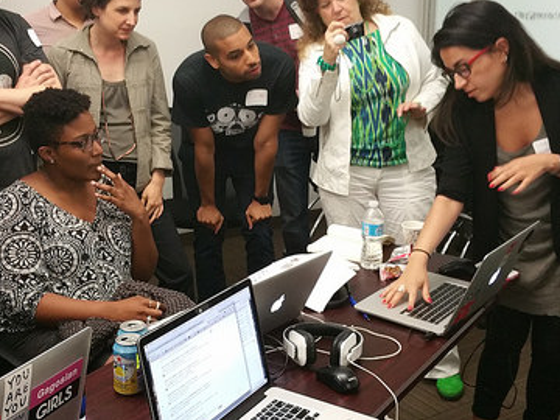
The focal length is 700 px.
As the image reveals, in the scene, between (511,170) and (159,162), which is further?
(159,162)

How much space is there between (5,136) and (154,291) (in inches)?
32.0

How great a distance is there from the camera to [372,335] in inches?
73.4

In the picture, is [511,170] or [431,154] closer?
[511,170]

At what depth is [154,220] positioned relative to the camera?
278 cm

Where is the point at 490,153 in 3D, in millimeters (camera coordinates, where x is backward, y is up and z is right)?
(-2136, 174, 644)

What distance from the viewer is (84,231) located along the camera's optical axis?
83.3 inches

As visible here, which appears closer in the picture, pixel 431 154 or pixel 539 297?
pixel 539 297

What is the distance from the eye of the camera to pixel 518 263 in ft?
7.18

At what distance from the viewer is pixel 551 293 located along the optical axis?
2159 millimetres

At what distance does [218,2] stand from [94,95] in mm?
2368

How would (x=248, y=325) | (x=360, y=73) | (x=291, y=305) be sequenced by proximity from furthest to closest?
(x=360, y=73) > (x=291, y=305) > (x=248, y=325)

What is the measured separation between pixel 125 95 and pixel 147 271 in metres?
0.83

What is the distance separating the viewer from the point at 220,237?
3.30 metres

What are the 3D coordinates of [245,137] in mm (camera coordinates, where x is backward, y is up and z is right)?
(-3114, 324, -157)

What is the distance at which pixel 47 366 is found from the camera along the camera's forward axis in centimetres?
124

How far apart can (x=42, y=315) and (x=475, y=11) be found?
151 centimetres

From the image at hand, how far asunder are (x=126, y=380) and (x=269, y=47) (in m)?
1.90

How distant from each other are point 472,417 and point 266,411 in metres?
1.40

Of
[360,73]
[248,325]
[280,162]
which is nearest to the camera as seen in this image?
[248,325]

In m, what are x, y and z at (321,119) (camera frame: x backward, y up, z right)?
(-2.73, 0.36, 0.16)

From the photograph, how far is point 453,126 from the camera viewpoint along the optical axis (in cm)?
221

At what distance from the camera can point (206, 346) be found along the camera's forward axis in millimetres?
1387
